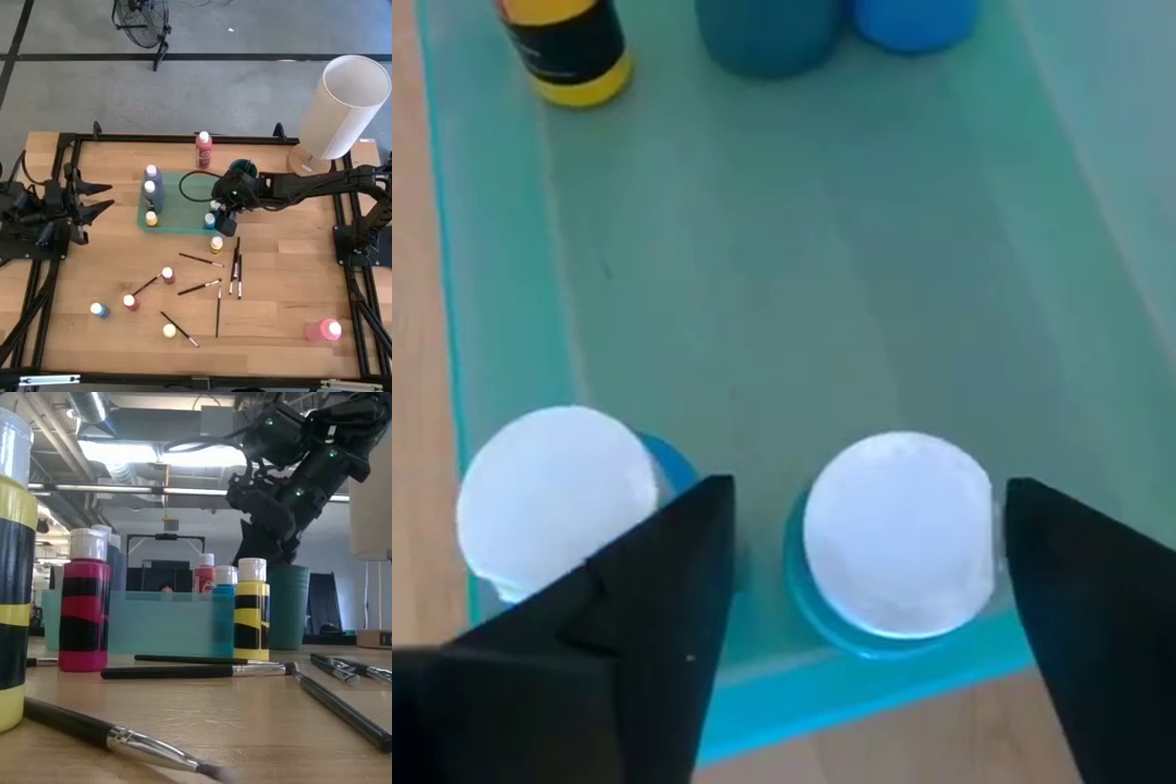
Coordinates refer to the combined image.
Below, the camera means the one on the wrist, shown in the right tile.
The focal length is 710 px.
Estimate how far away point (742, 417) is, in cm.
20.2
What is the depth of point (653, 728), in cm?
6.8
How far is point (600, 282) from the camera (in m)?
0.216
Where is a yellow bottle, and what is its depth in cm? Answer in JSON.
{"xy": [565, 51], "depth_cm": 20.9}
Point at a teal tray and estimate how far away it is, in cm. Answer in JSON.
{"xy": [1163, 284], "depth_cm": 21.4}
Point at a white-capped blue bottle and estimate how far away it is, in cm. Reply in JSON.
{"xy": [896, 542], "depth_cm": 9.2}
